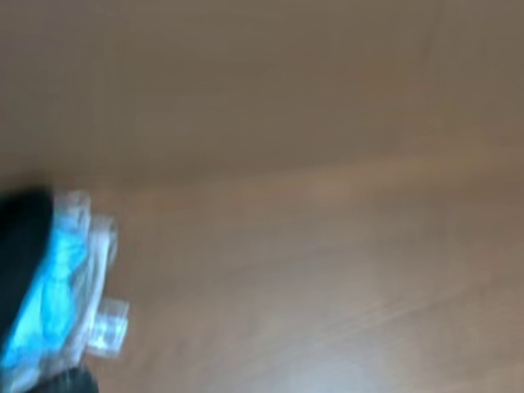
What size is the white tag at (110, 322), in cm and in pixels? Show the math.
True size ≈ 6.7 cm
Edge pixels: (99, 356), (118, 300)
Apparent size = √((118 - 99)² + (356 - 300)²) = 59 px
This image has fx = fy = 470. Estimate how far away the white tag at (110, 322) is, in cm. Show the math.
Depth = focal length · true size / apparent size = 470 · 6.7 / 59 = 53.4 cm
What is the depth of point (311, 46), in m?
0.557
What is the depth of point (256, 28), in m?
0.517
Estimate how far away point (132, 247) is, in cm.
60.2
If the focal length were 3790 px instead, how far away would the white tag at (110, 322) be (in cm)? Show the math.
Depth = focal length · true size / apparent size = 3790 · 6.7 / 59 = 430.4 cm
